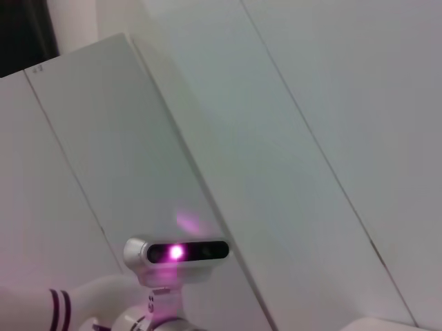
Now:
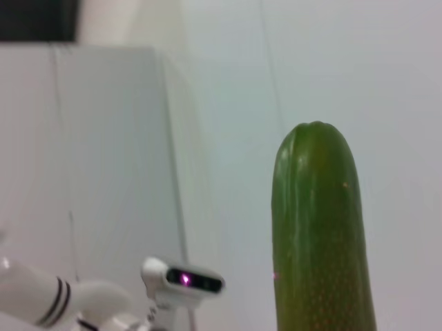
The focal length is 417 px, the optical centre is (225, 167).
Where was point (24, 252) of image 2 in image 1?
[71, 280]
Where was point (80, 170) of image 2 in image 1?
[95, 183]
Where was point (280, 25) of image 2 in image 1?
out of view
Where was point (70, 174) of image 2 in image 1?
[87, 190]
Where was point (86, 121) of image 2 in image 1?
[83, 131]
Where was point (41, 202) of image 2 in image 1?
[69, 227]
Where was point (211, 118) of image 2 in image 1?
[199, 79]
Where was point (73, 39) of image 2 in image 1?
hidden
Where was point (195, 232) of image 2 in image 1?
[230, 205]
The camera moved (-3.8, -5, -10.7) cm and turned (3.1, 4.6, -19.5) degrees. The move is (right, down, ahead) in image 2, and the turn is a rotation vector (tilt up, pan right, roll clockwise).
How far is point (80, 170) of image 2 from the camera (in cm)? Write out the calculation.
Same point in image 1: (95, 183)
Lens distortion: small
Without the rotation = (95, 183) rotated by (-3.1, -4.6, 19.5) degrees = (56, 155)
Parallax in x = 56 - 80 = -24 px
Pixels from centre = 56 - 225 = -169 px
Depth = (focal length · move right - pixels from centre · move ahead) / parallax = (417 · (-3.8) - (-169) · (-10.7)) / (-24) = (-1584.6 - 1808.3) / (-24) = -3392.9 / (-24) = 141.4 cm
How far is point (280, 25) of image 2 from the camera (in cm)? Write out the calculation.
Same point in image 1: out of view, so can't triangulate
Depth by eye ≈ 75.7 cm
